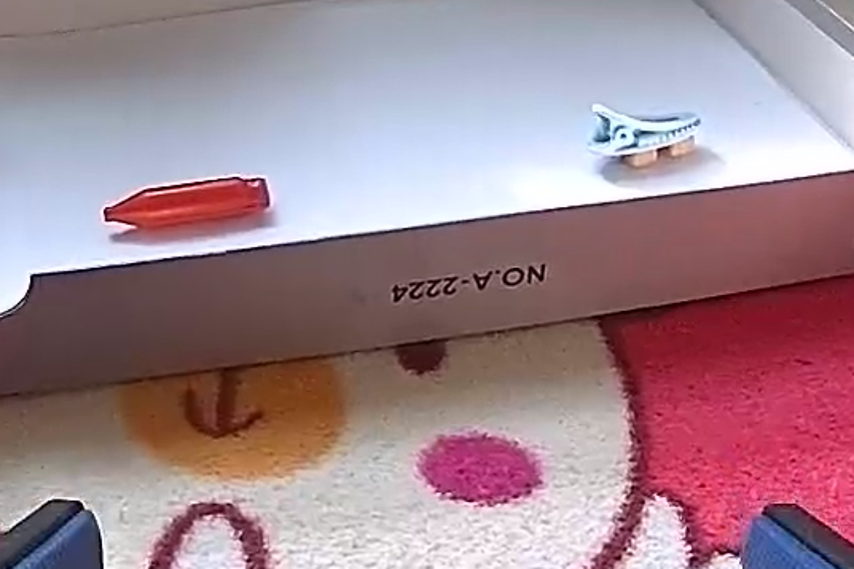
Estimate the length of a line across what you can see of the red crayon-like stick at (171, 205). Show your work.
Actual size ≈ 4.6 cm
Opposite edges: (104, 214), (268, 194)
Size in the image = sqrt((268 - 104)^2 + (214 - 194)^2) = 165 px
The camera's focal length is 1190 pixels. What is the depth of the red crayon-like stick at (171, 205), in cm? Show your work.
Depth = focal length * actual size / size in the image = 1190 * 4.6 / 165 = 33.2 cm
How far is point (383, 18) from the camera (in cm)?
44.9
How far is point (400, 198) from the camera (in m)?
0.34
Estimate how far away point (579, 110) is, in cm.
38.6
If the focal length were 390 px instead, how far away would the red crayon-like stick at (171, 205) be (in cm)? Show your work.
Depth = focal length * actual size / size in the image = 390 * 4.6 / 165 = 10.9 cm
